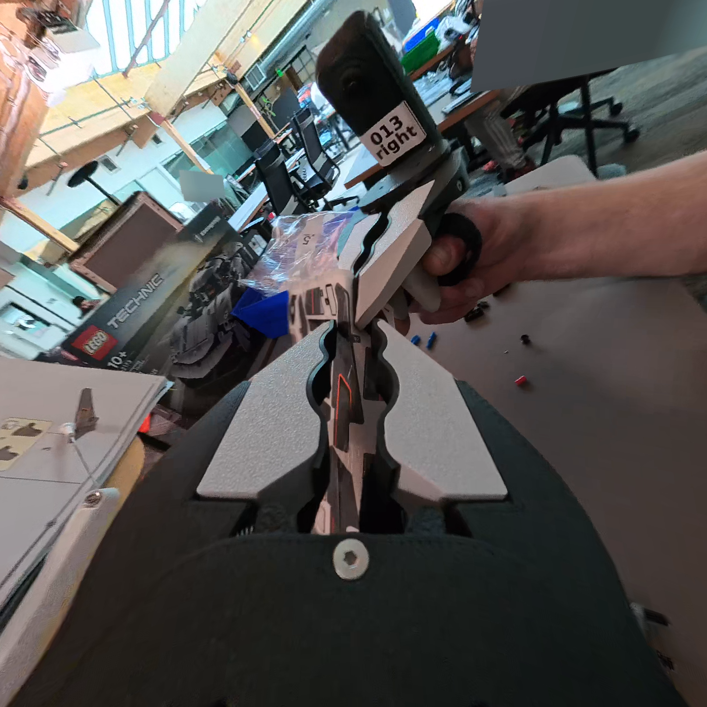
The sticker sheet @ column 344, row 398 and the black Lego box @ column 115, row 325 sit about 0.48 metres from each other.
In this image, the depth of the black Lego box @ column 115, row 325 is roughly 0.46 metres.
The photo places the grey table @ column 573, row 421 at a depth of 0.24 metres.
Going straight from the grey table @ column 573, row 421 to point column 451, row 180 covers 0.21 metres.
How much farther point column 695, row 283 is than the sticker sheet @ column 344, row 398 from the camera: 0.25 metres.
